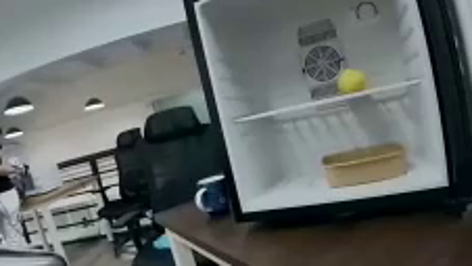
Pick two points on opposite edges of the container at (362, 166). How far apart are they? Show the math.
True size ~ 16.1 cm
Opposite edges: (324, 174), (406, 159)
Size in the image = sqrt((406 - 324)**2 + (174 - 159)**2) = 83 px
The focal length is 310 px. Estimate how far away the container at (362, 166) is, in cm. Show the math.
Depth = focal length * true size / size in the image = 310 * 16.1 / 83 = 60.1 cm
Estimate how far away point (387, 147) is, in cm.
64.0
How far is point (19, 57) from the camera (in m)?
3.00
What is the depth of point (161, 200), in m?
1.81
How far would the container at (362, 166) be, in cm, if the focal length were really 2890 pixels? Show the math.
Depth = focal length * true size / size in the image = 2890 * 16.1 / 83 = 560.6 cm
